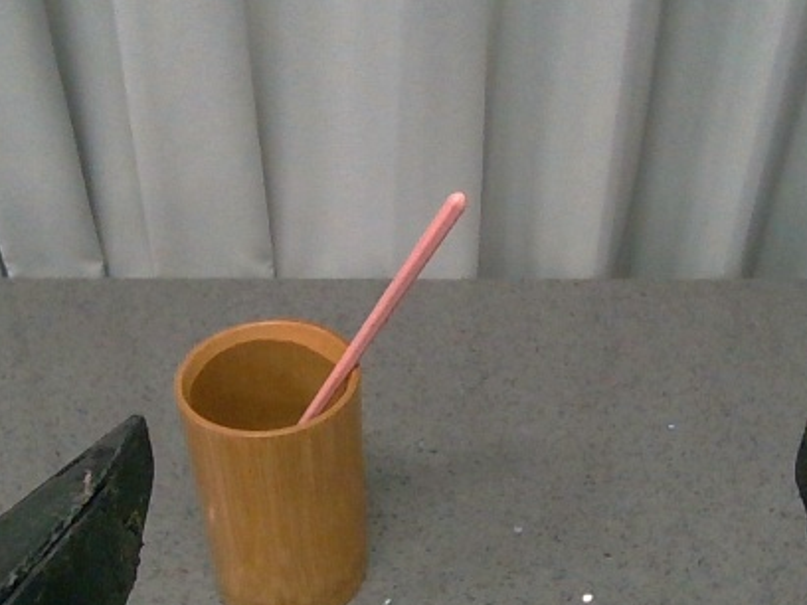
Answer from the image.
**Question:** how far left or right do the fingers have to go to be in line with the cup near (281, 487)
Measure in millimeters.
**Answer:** Left: 56 mm.

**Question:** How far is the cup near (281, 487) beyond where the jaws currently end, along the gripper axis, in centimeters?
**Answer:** 16.3 cm.

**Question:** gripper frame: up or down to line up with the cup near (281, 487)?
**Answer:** Down.

